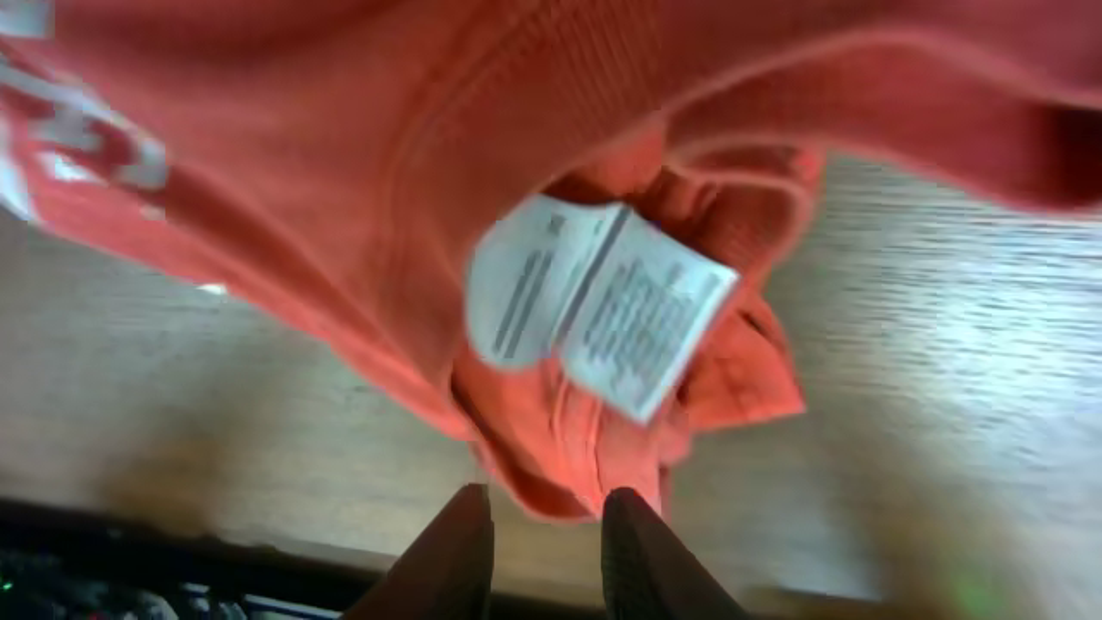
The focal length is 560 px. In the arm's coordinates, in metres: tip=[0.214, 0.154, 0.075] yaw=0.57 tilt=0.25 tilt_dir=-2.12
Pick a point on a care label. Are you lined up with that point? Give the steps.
Care label: pixel (544, 293)
Spot straight below the gripper: (593, 349)
Gap right in the image ~ -0.014 m
Gap up in the image ~ 0.012 m
Image right, in the arm's axes = (cos(yaw), sin(yaw)) = (cos(0.57), sin(0.57)) = (0.842, 0.540)
Image up, in the arm's axes = (-sin(yaw), cos(yaw)) = (-0.540, 0.842)
Move = gap right * image right + gap up * image up = -0.014 * (0.842, 0.540) + 0.012 * (-0.540, 0.842) = (-0.018, 0.003) m
Goal = tip + move = (0.214, 0.154) + (-0.018, 0.003) = (0.196, 0.157) m
Length of the move = sqrt((-0.018)**2 + 0.003**2) = 0.018 m
Lined up (within 0.02 m)? 0.018 < 0.02, so yes
